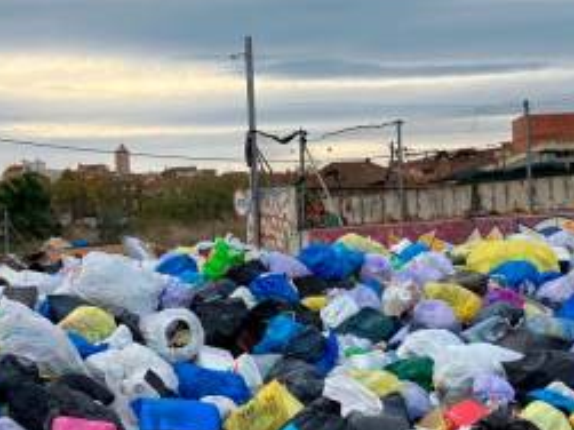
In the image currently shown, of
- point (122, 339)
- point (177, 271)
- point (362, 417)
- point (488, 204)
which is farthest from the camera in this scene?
point (488, 204)

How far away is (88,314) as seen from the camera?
8.92 m

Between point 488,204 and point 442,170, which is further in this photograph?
point 442,170

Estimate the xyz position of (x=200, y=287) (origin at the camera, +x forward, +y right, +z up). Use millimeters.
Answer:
(10247, -648, -542)

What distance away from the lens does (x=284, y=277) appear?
1065 centimetres

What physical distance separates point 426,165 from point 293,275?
361 inches

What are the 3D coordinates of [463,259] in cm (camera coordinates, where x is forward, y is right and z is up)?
(1247, 163, -41)

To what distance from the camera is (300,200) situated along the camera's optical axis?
19172 mm

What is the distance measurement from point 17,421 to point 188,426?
0.88m

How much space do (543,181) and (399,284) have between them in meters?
7.12

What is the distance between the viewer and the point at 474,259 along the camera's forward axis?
39.2 ft

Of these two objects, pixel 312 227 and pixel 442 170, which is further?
pixel 442 170

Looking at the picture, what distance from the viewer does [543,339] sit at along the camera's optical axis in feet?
29.7

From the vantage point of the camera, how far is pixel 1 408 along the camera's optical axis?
6949 mm

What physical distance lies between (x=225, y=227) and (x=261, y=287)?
1506 centimetres

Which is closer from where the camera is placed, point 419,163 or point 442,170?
point 419,163

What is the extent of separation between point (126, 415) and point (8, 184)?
32391 millimetres

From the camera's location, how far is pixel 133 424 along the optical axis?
23.7 ft

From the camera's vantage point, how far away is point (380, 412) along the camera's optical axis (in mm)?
7258

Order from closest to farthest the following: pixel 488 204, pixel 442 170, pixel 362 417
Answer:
1. pixel 362 417
2. pixel 488 204
3. pixel 442 170

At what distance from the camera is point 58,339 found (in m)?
7.57

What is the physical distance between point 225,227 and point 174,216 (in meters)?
4.88

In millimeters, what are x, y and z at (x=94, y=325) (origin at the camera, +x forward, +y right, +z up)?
(8878, -1239, -719)
